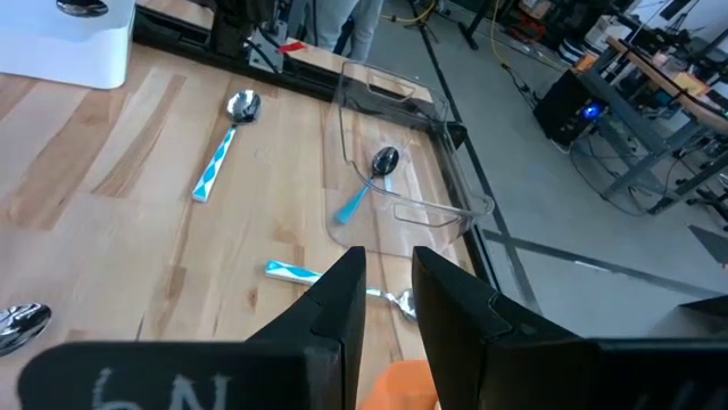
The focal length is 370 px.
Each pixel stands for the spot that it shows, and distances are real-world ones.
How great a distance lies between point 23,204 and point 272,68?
1.201 feet

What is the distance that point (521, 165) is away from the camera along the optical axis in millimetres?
2724

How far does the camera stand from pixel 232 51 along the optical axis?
54.6cm

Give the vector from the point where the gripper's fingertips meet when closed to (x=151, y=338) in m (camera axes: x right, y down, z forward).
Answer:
(-0.173, 0.088, 0.174)

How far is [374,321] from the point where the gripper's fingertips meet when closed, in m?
0.282

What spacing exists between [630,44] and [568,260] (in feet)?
7.282

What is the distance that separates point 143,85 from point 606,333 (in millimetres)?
2194

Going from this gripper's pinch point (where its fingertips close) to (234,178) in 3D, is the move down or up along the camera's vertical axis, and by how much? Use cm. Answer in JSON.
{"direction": "up", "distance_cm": 4.5}

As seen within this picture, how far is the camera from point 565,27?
4.900 meters

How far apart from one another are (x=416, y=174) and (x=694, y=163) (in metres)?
3.941

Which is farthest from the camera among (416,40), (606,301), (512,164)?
(416,40)

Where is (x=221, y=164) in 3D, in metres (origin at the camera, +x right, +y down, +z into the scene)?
(-0.163, -0.043, 0.428)

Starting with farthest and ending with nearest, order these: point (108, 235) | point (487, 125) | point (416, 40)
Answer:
point (416, 40)
point (487, 125)
point (108, 235)

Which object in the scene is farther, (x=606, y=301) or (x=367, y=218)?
(x=606, y=301)

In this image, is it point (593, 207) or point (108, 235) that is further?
point (593, 207)

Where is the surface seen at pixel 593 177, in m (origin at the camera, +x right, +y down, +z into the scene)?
(1.952, -0.204, 3.096)

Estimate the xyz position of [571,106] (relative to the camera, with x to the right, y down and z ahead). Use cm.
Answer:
(179.1, -80.9, 313.5)

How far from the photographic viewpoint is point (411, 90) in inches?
30.39

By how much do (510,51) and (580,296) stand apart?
3.736m

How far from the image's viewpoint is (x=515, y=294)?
1.768 metres

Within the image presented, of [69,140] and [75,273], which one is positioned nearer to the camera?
[75,273]

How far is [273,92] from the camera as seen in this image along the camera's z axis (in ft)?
1.871

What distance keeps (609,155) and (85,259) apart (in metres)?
4.015

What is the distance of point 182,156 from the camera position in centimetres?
41.5

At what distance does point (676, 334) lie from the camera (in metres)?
2.057

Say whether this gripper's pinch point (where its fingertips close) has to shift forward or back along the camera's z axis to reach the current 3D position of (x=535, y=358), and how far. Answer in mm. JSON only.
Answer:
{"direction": "back", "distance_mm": 59}

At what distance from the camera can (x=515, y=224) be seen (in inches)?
85.66
